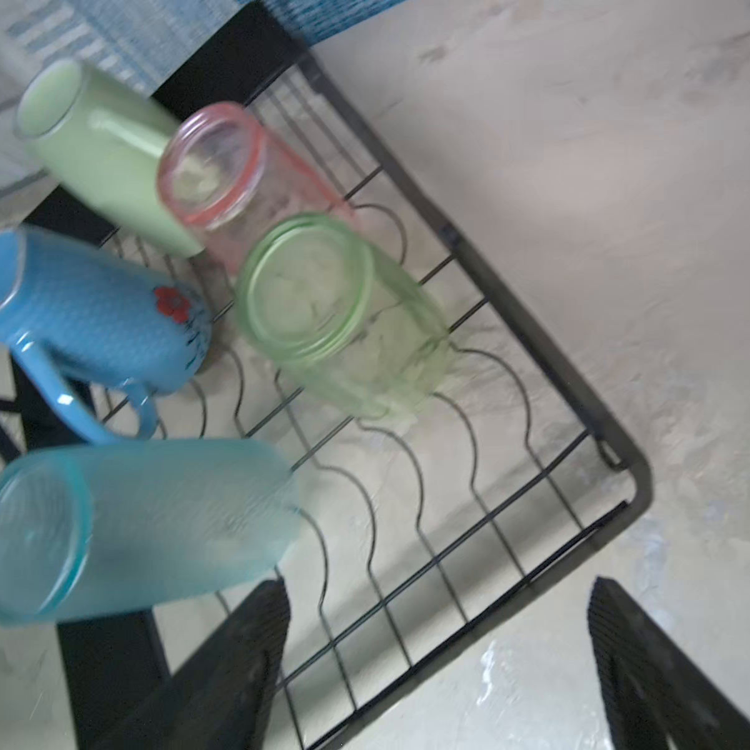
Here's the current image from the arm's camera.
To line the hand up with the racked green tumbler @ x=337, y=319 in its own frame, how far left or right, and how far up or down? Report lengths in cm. left by 4.2, up by 2.8
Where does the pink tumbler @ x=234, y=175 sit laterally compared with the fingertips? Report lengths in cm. left by 10.6
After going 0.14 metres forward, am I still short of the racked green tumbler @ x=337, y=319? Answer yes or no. no
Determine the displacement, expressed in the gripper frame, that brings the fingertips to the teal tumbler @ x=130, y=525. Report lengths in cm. left by 12.1, down by 3.6, forward by 5.9
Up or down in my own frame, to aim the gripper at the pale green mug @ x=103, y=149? up
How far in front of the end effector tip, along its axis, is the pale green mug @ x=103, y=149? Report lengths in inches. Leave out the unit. 8.8
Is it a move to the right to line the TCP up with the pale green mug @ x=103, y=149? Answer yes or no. no
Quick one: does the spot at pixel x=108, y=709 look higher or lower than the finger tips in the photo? lower
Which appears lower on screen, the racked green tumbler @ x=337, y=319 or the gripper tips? the gripper tips
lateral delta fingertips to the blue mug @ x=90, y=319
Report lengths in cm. left by 19.6
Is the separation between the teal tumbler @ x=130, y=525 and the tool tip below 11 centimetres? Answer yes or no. no
